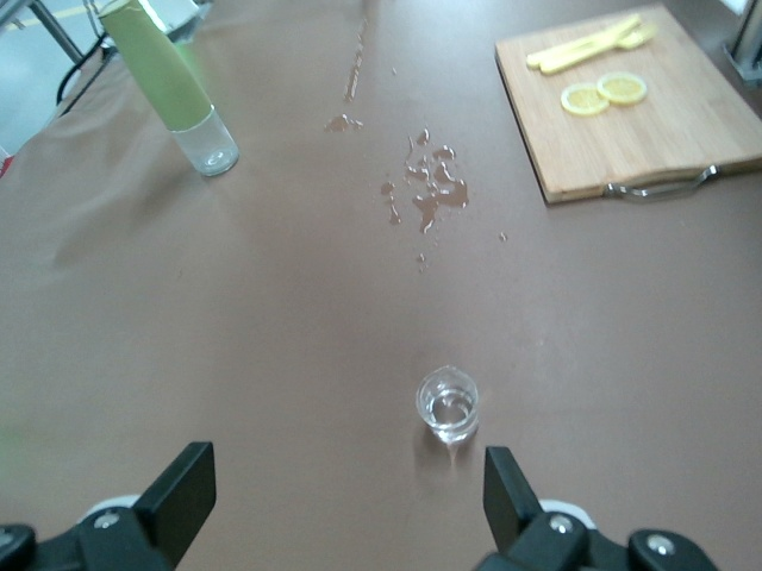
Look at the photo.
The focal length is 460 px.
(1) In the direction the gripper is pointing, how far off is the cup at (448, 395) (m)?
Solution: The approach depth from the fingertips to the cup at (448, 395) is about 0.248 m.
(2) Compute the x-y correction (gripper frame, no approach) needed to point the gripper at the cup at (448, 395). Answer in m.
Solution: To line the gripper up with the cup at (448, 395) in its own frame, it should move 0.071 m right and 0.068 m down.
